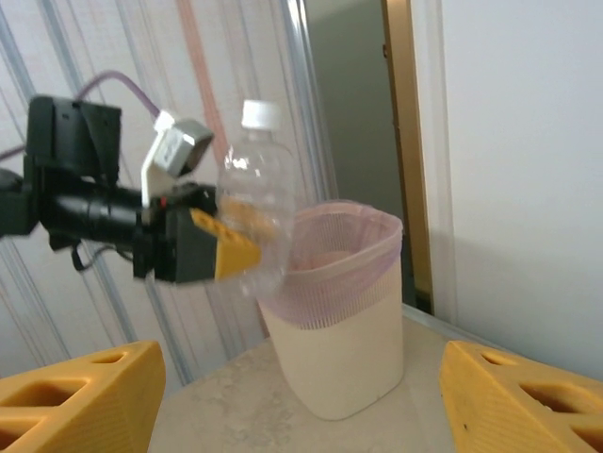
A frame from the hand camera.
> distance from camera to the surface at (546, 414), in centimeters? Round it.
around 6 cm
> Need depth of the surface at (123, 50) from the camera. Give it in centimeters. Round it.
around 67 cm
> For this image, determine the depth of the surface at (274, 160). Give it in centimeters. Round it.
around 31 cm
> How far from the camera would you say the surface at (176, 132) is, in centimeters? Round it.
around 29 cm
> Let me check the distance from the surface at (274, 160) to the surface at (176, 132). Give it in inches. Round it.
around 3 in
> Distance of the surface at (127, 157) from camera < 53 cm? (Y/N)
N
